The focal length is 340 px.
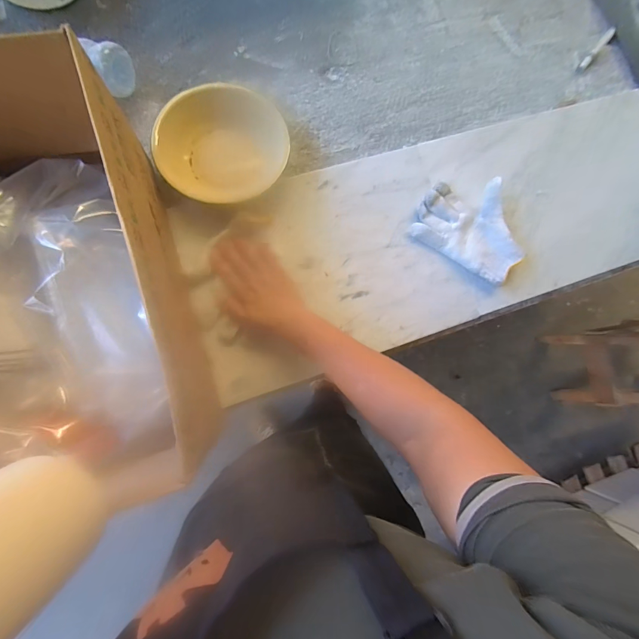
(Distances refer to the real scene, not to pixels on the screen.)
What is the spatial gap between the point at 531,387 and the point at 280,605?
1768 mm

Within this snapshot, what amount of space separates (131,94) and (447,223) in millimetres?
526

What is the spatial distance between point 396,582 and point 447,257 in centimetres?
47.5

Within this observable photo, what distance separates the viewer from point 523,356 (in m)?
1.62

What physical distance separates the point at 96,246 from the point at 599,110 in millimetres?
841

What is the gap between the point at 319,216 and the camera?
53.8 centimetres

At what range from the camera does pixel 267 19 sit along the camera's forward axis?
574 millimetres

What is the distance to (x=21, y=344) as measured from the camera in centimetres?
39.8

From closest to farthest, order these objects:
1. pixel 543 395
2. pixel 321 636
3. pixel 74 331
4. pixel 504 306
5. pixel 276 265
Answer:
1. pixel 321 636
2. pixel 74 331
3. pixel 276 265
4. pixel 504 306
5. pixel 543 395

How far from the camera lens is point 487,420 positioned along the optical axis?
170.6 centimetres

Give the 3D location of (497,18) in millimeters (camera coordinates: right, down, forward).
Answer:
(322, -544, 622)

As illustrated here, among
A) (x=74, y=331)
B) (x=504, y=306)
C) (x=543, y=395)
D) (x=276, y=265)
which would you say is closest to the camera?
(x=74, y=331)

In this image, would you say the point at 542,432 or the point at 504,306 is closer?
the point at 504,306

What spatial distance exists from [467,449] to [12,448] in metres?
0.44

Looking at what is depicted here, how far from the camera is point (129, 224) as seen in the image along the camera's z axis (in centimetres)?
30.2

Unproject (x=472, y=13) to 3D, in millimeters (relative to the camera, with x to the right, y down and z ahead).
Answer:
(273, -547, 616)

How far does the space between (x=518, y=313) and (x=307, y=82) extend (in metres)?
1.43

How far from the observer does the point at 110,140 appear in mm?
315

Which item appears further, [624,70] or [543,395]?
[543,395]

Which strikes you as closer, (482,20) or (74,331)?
(74,331)

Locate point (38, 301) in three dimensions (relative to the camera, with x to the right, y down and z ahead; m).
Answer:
(-0.326, -0.021, 0.400)

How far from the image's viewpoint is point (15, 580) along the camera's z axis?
0.18 meters

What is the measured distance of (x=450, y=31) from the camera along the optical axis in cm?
60.9
